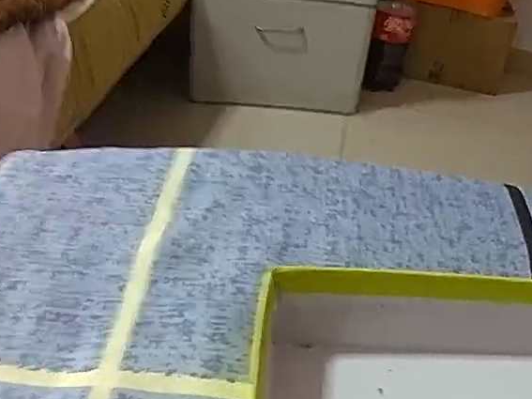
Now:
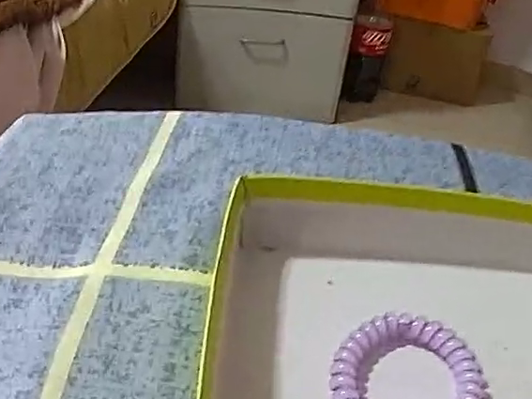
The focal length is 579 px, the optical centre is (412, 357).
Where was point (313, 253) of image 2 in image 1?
[359, 348]
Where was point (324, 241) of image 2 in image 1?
[371, 336]
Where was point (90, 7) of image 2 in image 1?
[97, 0]
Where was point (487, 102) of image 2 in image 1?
[513, 91]
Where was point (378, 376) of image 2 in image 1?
out of view
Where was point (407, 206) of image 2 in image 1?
[473, 298]
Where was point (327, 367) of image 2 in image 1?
out of view
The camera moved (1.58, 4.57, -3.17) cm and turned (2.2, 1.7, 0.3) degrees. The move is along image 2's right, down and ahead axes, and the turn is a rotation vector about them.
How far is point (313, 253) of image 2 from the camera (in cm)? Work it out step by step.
In image 1: (359, 348)
Lens distortion: small
With the camera's turn undone = (359, 348) rotated by (-2.2, -1.7, -0.3) degrees = (342, 371)
Shift in y = 371 - 253 = 118 px
Pixels from centre = 371 - 357 = 14 px
Depth = (focal length · move down - pixels from centre · move ahead) / shift = (579 · 4.57 - 14 · (-3.17)) / 118 = (2646.03 - (-44.38)) / 118 = 2690.41 / 118 = 22.8 cm
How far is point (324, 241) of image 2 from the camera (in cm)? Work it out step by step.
In image 1: (371, 336)
Lens distortion: small
With the camera's turn undone = (371, 336) rotated by (-2.2, -1.7, -0.3) degrees = (354, 358)
Shift in y = 358 - 241 = 117 px
Pixels from centre = 358 - 357 = 1 px
Depth = (focal length · move down - pixels from centre · move ahead) / shift = (579 · 4.57 - 1 · (-3.17)) / 117 = (2646.03 - (-3.17)) / 117 = 2649.2 / 117 = 22.6 cm
